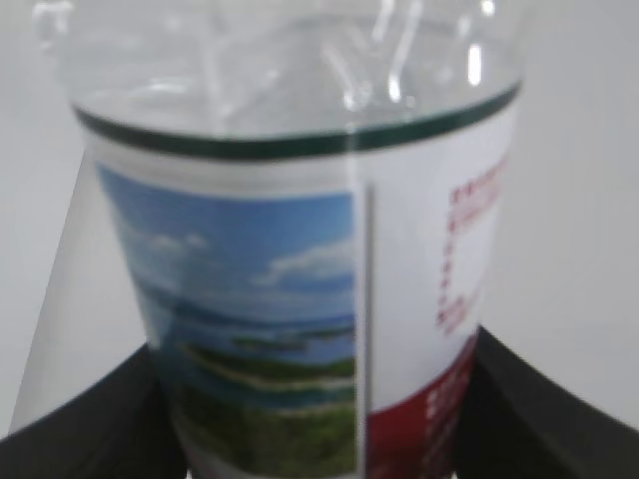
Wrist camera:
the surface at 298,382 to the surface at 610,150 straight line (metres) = 0.238
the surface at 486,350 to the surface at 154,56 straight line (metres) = 0.233
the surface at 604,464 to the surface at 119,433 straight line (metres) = 0.064
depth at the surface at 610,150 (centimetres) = 24.2
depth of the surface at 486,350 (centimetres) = 9.4
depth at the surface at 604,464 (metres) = 0.060
